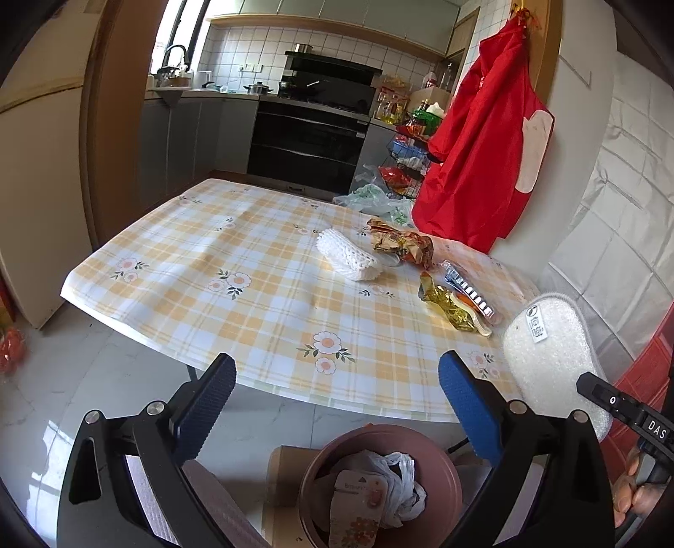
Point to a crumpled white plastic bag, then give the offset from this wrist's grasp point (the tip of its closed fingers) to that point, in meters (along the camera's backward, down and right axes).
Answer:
[400,485], offset (-0.217, 0.334, 0.118)

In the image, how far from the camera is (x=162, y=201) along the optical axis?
1.365 metres

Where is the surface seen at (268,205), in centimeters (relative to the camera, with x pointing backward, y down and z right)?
(-64.7, -19.7, -17.4)

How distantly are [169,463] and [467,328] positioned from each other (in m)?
0.489

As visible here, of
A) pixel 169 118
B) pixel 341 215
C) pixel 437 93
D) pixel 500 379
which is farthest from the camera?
pixel 437 93

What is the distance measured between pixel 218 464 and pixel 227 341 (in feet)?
1.660

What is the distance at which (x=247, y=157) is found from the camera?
6.360 feet

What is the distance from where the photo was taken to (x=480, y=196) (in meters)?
0.668

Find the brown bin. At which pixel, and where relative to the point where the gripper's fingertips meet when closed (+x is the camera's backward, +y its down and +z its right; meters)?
(446, 476), offset (-0.182, 0.296, 0.188)

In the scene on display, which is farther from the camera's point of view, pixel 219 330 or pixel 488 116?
pixel 488 116

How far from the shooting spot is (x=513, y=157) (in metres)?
0.565

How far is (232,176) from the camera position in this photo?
6.538 feet

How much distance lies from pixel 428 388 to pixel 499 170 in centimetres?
66.1

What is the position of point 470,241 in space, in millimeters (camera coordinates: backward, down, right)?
(-767, -128, 448)

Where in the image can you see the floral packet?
(358, 510)

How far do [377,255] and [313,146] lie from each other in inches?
66.44

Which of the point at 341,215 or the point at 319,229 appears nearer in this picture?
the point at 319,229

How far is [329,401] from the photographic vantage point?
0.280 metres

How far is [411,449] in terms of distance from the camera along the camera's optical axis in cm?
37.3

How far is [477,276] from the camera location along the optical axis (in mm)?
643
